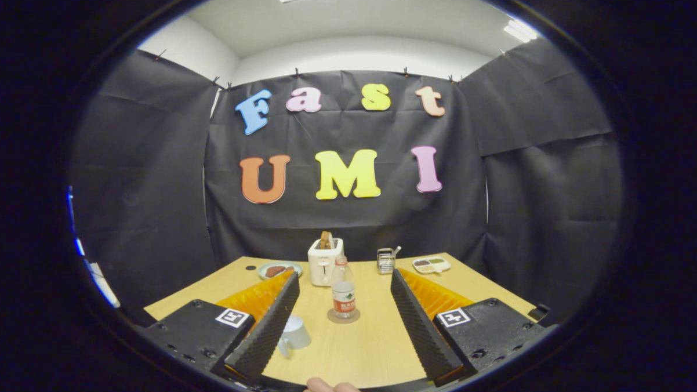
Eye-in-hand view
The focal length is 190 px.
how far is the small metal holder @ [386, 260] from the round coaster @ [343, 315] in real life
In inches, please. 13.9 inches
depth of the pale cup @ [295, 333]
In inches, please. 10.8 inches
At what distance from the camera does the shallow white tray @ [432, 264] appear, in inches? 28.5 inches
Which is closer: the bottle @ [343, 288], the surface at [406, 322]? The surface at [406, 322]
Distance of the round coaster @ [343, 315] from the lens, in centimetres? 42.7 centimetres
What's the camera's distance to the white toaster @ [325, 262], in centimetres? 60.2 centimetres
